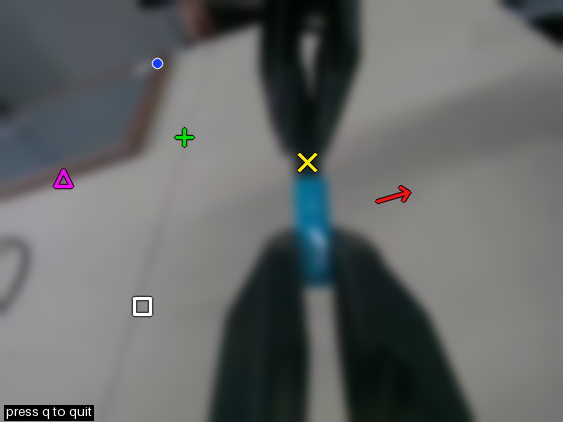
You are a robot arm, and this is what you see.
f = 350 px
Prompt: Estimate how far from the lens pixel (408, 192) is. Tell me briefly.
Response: Roughly 248mm.

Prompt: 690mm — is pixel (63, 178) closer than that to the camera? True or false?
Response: True.

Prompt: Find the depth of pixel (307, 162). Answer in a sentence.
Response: Its depth is about 117mm.

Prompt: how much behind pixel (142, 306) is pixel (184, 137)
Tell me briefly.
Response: by 148mm

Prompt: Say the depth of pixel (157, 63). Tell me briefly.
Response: Approximately 569mm.

